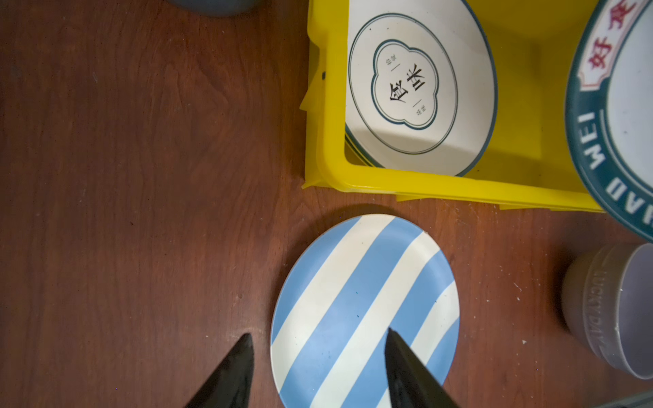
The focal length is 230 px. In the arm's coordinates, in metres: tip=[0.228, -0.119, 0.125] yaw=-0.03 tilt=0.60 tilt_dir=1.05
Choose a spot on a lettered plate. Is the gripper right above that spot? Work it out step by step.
Lettered plate: at (420, 67)
Spot straight below the gripper: (277, 280)
Gap right in the picture ≈ 0.137 m
Gap up in the picture ≈ 0.194 m
Picture right, in the arm's axes = (cos(yaw), sin(yaw)) = (cos(-0.03), sin(-0.03)) = (1.000, -0.030)
Picture up, in the arm's axes = (-sin(yaw), cos(yaw)) = (0.030, 1.000)
Move = gap right · picture right + gap up · picture up = 0.137 · (1.000, -0.030) + 0.194 · (0.030, 1.000) = (0.143, 0.190) m
New position = tip + move = (0.228, -0.119) + (0.143, 0.190) = (0.371, 0.071) m
Length of the move = √(0.143² + 0.190²) = 0.238 m
Lined up (within 0.02 m)? 0.238 ≥ 0.02, so no
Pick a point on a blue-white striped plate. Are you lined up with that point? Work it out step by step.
Blue-white striped plate: at (370, 279)
Spot straight below the gripper: (277, 280)
Gap right in the picture ≈ 0.093 m
Gap up in the picture ≈ -0.005 m
Picture right, in the arm's axes = (cos(yaw), sin(yaw)) = (cos(-0.03), sin(-0.03)) = (1.000, -0.030)
Picture up, in the arm's axes = (-sin(yaw), cos(yaw)) = (0.030, 1.000)
Move = gap right · picture right + gap up · picture up = 0.093 · (1.000, -0.030) + (-0.005) · (0.030, 1.000) = (0.093, -0.008) m
New position = tip + move = (0.228, -0.119) + (0.093, -0.008) = (0.321, -0.127) m
Length of the move = √(0.093² + (-0.008)²) = 0.093 m
Lined up (within 0.02 m)? 0.093 ≥ 0.02, so no
